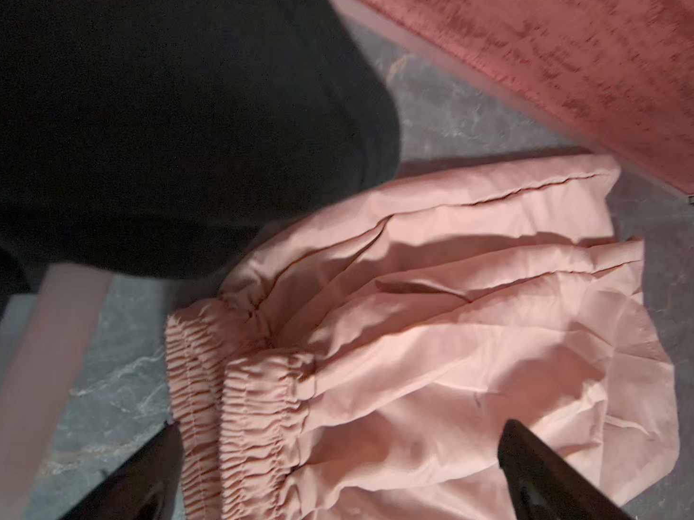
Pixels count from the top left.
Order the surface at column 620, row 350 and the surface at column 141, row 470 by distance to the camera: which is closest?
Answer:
The surface at column 141, row 470
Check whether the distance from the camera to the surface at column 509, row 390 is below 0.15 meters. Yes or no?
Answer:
No
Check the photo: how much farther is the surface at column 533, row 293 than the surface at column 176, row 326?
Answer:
~0.129 meters
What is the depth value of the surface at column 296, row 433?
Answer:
~0.162 meters
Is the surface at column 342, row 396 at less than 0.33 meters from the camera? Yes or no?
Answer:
Yes
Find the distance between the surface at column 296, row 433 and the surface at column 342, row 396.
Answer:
~0.029 meters
